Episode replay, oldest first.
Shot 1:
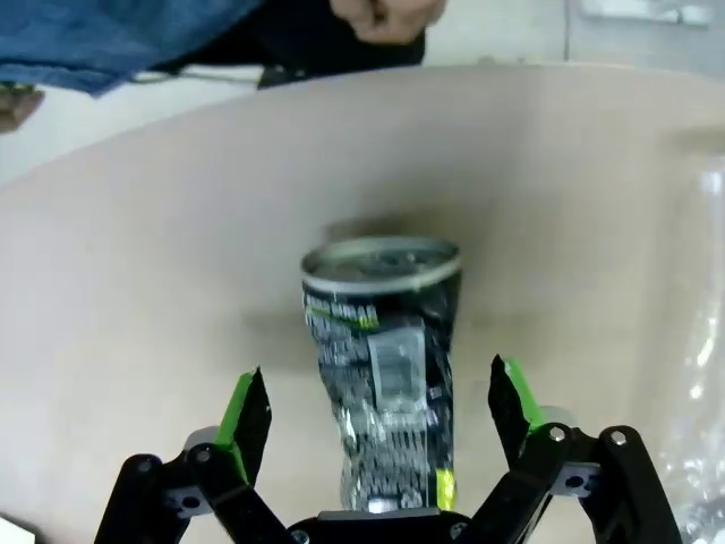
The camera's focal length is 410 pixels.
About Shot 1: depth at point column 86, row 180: 155 millimetres
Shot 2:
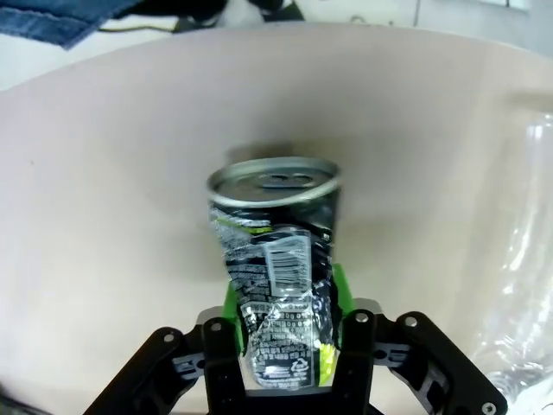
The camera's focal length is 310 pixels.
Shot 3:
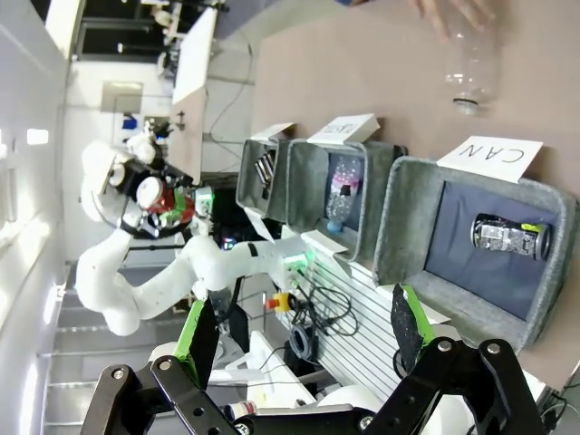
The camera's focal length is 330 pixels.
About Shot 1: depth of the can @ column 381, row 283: 115 millimetres
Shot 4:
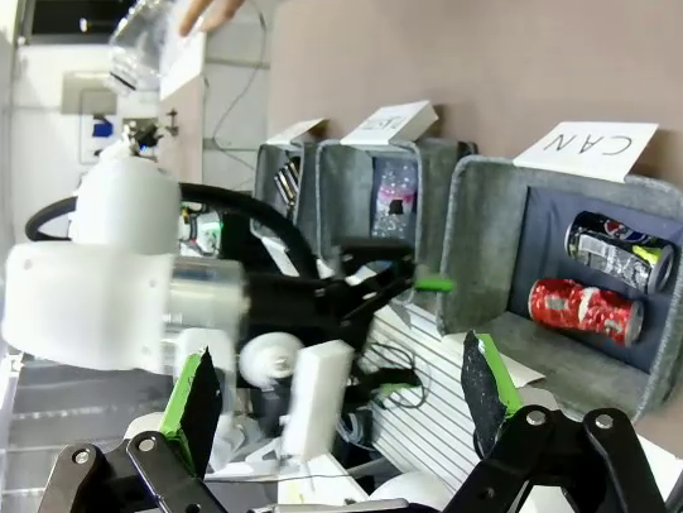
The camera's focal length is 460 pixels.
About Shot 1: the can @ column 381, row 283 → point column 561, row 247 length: 82 millimetres
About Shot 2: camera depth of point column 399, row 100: 129 millimetres
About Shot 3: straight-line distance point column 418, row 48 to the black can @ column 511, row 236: 388 millimetres
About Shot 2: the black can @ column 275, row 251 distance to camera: 111 millimetres
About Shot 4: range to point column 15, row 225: 4850 millimetres
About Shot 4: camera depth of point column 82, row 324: 254 millimetres
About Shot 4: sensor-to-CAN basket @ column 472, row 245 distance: 556 millimetres
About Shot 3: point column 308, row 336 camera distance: 1125 millimetres
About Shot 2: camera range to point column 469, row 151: 138 millimetres
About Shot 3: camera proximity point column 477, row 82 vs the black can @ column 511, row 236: the black can @ column 511, row 236
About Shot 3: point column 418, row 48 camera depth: 533 millimetres
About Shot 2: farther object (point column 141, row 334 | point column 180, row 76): point column 141, row 334
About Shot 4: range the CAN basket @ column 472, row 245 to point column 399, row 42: 388 millimetres
